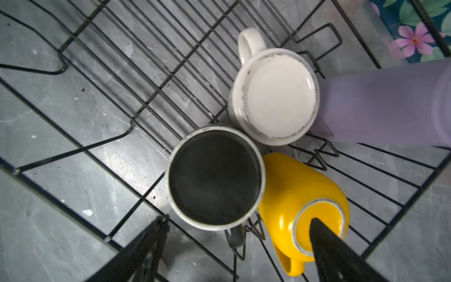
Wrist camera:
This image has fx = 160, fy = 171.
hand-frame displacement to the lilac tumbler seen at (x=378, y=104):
Right: 129 millimeters / up: 47 millimeters / forward: 76 millimeters.
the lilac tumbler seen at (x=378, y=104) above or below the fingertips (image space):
Above.
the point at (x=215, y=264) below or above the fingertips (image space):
Below.
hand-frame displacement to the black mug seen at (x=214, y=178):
Left: 16 millimeters / up: 3 millimeters / forward: 37 millimeters.
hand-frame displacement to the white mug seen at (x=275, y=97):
Right: 37 millimeters / up: 53 millimeters / forward: 77 millimeters.
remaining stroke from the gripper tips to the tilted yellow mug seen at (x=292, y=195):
40 millimeters.
